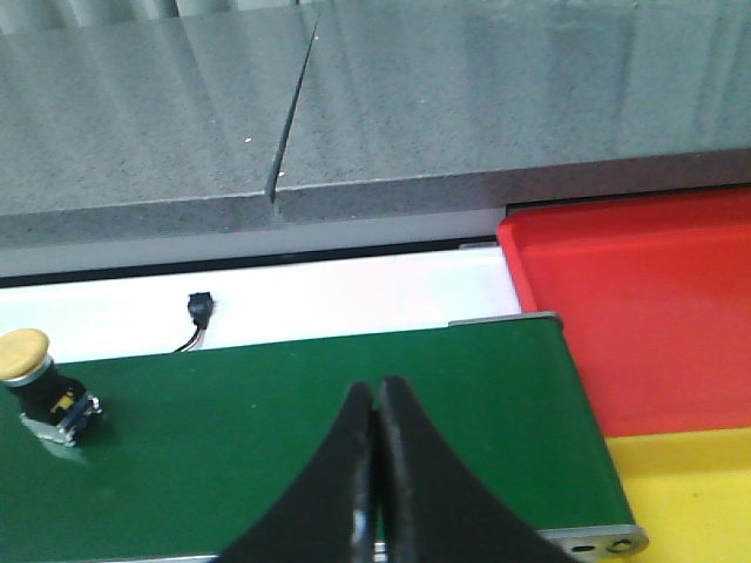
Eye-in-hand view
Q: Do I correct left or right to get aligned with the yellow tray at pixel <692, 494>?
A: right
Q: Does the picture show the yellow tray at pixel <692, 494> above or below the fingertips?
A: below
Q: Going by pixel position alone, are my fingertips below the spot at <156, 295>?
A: yes
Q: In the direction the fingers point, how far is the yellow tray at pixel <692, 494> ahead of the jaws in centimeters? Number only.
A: 20.0
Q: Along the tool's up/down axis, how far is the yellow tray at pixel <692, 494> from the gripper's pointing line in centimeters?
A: 19.4 down
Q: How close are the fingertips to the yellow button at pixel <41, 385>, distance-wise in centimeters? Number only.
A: 29.9
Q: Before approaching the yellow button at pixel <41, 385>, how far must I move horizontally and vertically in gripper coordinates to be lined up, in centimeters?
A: 19.7 left / 11.2 down
